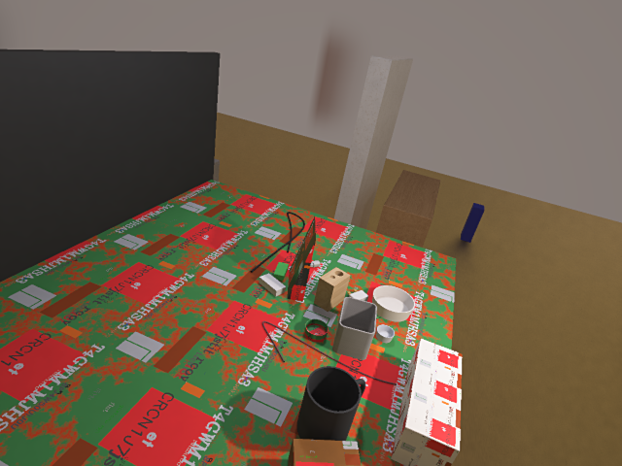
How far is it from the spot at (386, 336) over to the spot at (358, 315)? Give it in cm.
8.0 cm.
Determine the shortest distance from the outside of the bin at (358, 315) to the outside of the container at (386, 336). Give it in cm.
1.5 cm.
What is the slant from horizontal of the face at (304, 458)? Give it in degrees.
0 deg.
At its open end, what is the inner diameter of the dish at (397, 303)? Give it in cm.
10.1 cm.
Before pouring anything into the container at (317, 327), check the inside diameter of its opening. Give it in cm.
4.9 cm.
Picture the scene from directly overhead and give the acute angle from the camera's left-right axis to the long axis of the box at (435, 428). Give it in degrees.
69 deg.
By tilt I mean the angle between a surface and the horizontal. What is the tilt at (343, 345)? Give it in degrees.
90 deg.
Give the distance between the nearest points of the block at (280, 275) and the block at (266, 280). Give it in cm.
1.0 cm.
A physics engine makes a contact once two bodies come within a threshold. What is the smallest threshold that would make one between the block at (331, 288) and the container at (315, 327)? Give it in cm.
6.1 cm.
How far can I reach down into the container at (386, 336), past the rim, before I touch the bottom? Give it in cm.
1.4 cm.
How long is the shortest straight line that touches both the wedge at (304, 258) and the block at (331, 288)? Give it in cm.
2.6 cm.
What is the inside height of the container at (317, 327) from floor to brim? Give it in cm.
1.6 cm.
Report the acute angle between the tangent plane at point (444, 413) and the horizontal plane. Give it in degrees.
0 deg.
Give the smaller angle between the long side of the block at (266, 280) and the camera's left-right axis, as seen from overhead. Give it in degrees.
45 deg.
